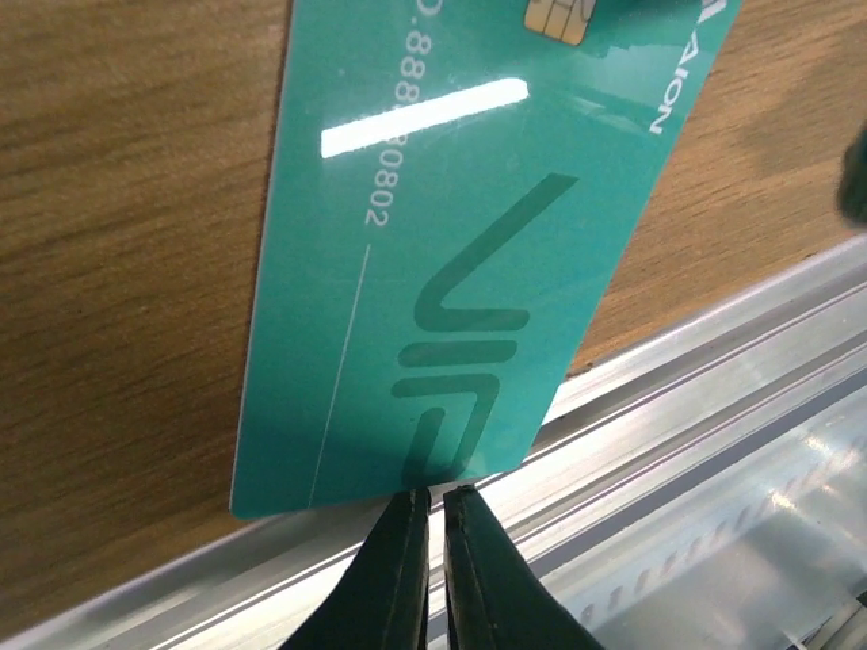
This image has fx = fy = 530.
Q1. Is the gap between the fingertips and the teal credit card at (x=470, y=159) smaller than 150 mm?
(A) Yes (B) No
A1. A

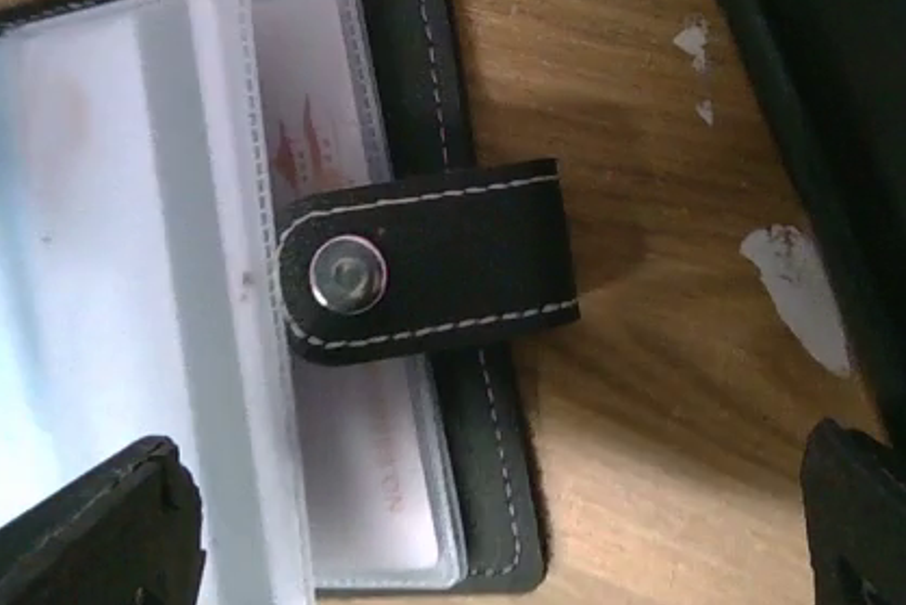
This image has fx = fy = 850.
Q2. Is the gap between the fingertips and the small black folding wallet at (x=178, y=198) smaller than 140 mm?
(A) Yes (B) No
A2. A

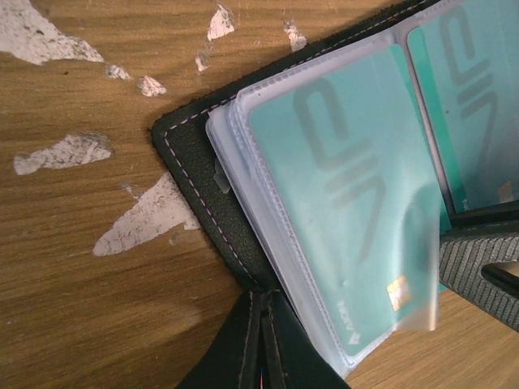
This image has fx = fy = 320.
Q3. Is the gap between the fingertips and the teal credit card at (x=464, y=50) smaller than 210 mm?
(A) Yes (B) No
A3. A

